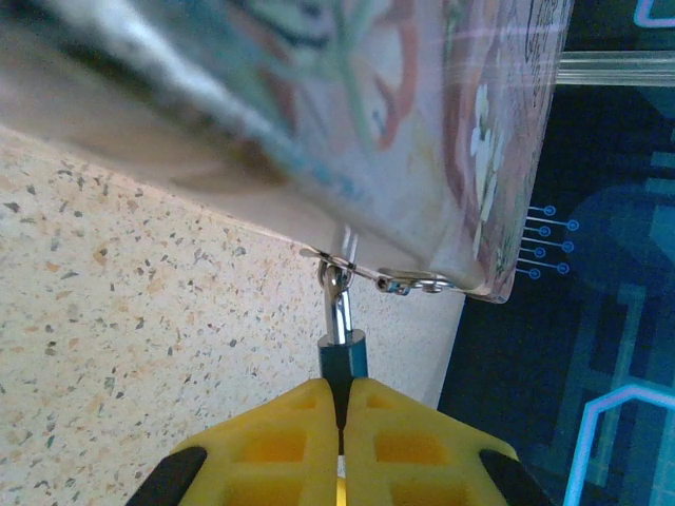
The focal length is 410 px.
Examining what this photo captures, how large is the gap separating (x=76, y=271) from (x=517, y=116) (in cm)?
11.9

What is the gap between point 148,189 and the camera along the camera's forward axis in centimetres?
11.2

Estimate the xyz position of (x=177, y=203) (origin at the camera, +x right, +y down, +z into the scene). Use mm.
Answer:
(-48, -14, 122)

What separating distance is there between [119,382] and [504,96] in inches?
5.00

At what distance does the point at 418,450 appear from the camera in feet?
0.231

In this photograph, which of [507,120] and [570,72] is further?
[570,72]

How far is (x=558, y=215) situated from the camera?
2.235ft

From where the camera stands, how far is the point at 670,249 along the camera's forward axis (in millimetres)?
608

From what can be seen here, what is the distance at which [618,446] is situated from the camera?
1.909 feet

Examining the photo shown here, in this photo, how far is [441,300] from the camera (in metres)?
0.493

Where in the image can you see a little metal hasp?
(396, 280)

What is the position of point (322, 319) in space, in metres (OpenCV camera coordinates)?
(-0.008, 0.036, 0.222)

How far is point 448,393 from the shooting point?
0.689 meters

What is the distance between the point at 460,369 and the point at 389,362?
38.8 centimetres

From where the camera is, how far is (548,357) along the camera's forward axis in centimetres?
64.1

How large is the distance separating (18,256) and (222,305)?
2.74 inches

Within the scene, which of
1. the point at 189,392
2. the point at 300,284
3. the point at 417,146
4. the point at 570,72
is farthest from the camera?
the point at 570,72

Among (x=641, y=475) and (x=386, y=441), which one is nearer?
(x=386, y=441)
